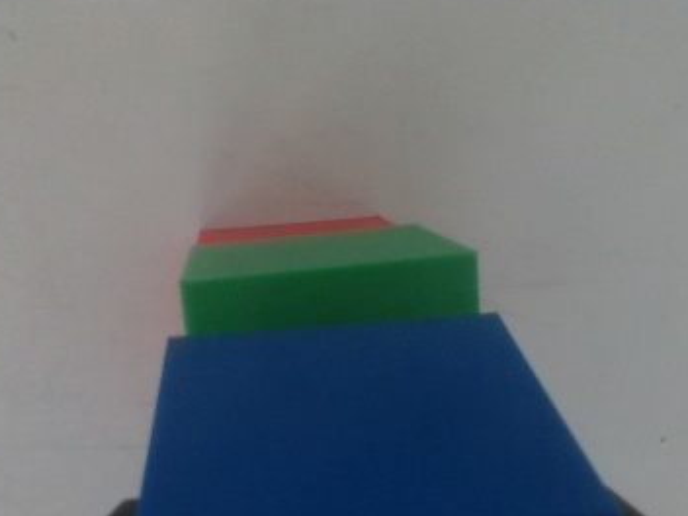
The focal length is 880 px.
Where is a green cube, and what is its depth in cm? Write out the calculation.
Location: (393, 272)
Opposite edges: (182, 290), (475, 266)
Apparent size = sqrt((475 - 182)^2 + (290 - 266)^2) = 294 px
Actual size ≈ 6.5 cm
Distance = focal length * actual size / apparent size = 880 * 6.5 / 294 = 19.5 cm
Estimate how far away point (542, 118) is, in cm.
24.5
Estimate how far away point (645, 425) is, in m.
0.267
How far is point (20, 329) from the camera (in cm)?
23.5
